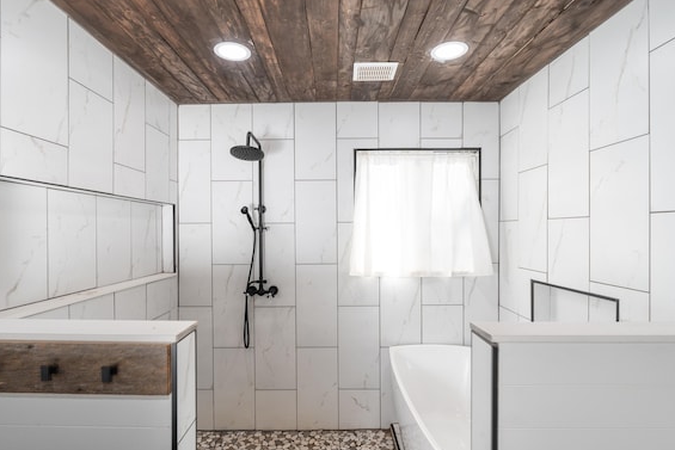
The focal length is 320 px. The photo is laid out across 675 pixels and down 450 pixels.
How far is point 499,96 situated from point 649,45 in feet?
3.36

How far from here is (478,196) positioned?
2328mm

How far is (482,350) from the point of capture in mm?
841

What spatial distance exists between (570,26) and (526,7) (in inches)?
12.0

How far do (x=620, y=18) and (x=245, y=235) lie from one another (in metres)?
2.25

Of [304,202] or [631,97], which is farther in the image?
[304,202]

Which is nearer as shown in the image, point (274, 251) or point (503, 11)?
point (503, 11)

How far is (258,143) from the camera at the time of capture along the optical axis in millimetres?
2191

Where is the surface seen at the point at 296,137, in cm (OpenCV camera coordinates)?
(-29, -62, 230)

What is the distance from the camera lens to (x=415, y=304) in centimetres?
228

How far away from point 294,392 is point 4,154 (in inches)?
80.3

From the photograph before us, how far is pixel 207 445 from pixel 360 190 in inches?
80.4

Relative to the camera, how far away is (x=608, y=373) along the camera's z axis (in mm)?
800

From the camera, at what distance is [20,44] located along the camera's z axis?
1.16 meters

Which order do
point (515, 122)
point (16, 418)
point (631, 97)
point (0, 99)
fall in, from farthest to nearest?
point (515, 122) → point (631, 97) → point (0, 99) → point (16, 418)

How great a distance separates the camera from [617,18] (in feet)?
4.50

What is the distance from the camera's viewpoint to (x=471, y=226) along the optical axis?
2.25 meters

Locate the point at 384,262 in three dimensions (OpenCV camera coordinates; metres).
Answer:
(0.33, 0.26, 2.22)

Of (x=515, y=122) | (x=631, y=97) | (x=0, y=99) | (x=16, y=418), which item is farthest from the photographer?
(x=515, y=122)

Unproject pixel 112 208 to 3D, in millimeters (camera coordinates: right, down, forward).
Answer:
(-1273, -93, 1780)

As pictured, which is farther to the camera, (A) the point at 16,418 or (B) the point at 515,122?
(B) the point at 515,122

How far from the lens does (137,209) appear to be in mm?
1993

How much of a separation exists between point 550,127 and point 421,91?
31.1 inches
